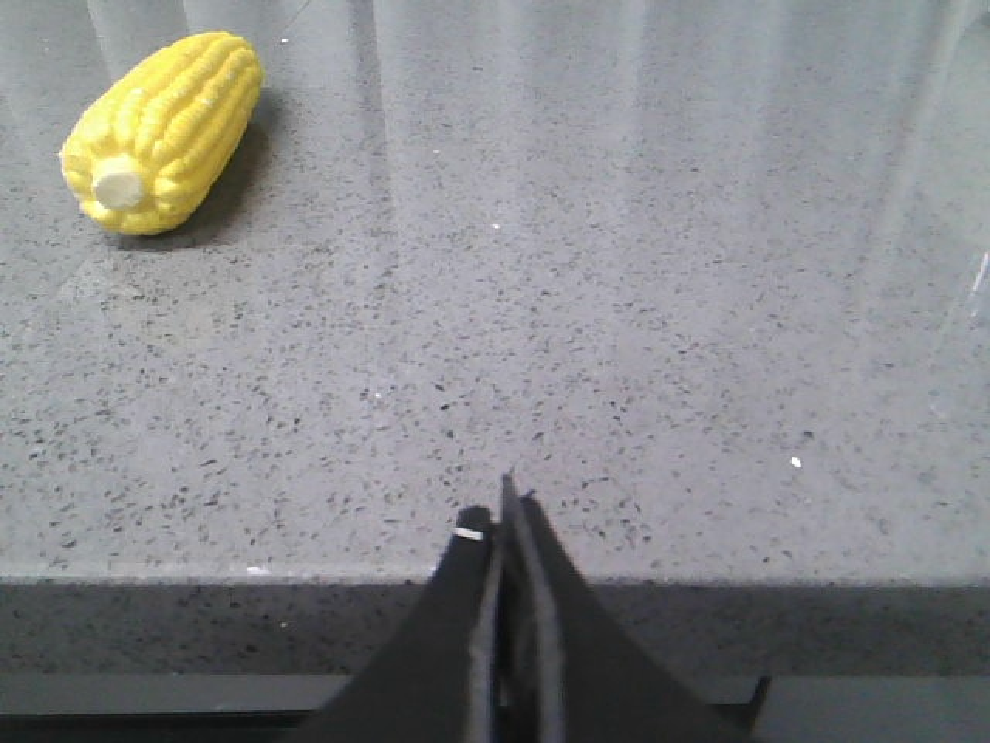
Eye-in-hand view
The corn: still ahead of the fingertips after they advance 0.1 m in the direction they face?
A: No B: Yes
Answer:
B
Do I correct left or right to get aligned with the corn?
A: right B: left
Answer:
B
